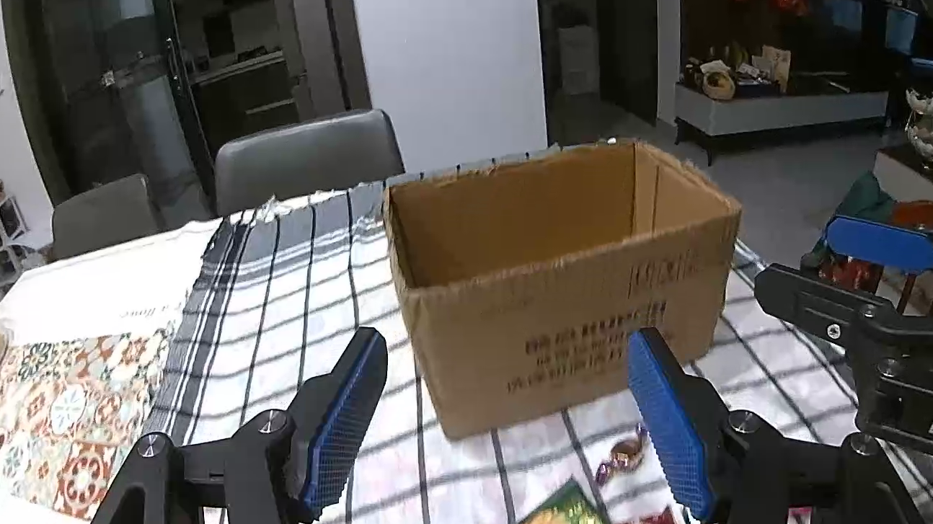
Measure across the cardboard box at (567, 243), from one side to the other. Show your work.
Real size: about 20.3 cm
Edge pixels: (545, 155), (604, 393)
Size in pixels = sqrt((604 - 545)^2 + (393 - 155)^2) = 245 px
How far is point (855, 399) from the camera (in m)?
0.272
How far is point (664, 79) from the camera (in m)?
2.625
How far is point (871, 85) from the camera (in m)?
2.413
